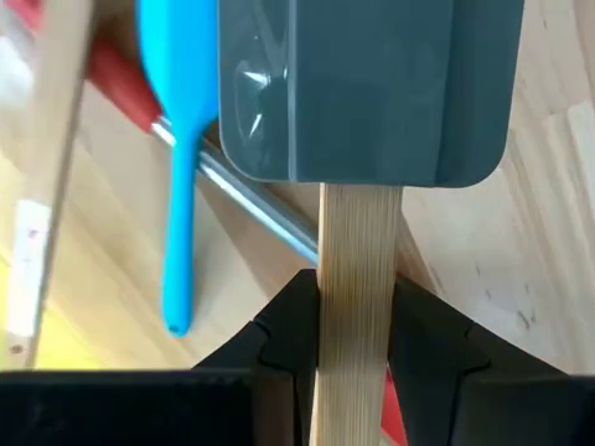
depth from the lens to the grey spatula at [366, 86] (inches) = 3.1
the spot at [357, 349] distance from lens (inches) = 3.6
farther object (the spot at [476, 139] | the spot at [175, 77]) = spot at [175, 77]
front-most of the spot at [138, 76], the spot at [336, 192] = spot at [336, 192]
